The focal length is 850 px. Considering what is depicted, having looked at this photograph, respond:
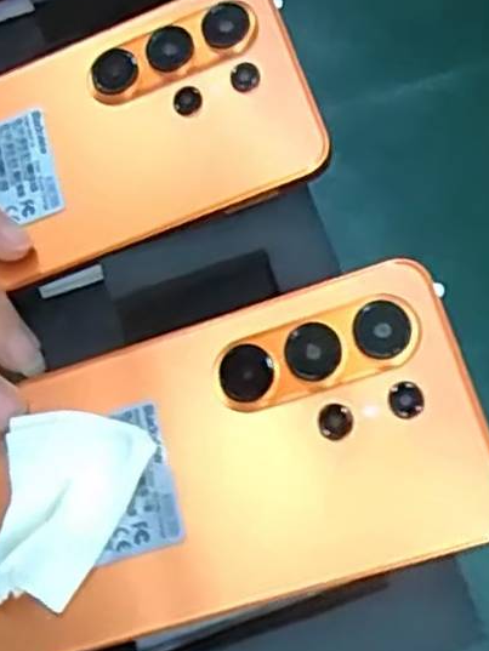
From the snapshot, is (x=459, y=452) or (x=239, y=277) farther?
(x=239, y=277)

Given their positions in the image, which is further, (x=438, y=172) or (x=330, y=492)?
(x=438, y=172)

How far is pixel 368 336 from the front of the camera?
238mm

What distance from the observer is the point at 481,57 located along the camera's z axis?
1.228 ft

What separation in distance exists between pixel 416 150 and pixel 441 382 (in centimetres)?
16.1

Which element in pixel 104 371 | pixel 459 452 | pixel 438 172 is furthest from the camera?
pixel 438 172

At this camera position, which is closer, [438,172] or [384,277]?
[384,277]

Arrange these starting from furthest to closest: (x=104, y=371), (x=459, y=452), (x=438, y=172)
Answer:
(x=438, y=172), (x=104, y=371), (x=459, y=452)

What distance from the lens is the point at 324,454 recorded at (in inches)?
9.34

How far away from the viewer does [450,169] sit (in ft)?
1.174

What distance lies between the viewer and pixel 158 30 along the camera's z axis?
272 mm

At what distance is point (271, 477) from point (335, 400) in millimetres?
27

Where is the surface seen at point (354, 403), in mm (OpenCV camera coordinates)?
(30, 21, 237)

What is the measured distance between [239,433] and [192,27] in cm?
13.0

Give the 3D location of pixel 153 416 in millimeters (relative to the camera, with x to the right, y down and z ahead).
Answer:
(-26, 26, 250)

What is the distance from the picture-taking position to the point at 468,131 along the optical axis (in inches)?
14.29

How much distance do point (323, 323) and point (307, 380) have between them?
0.65 inches

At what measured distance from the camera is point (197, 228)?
0.263m

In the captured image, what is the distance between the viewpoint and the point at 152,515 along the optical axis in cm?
24.5

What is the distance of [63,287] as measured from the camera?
0.935 ft

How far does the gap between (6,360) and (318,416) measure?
0.098 meters

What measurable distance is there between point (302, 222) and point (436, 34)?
0.178m

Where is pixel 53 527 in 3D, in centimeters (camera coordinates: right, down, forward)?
(-5.2, 5.5, 24.1)
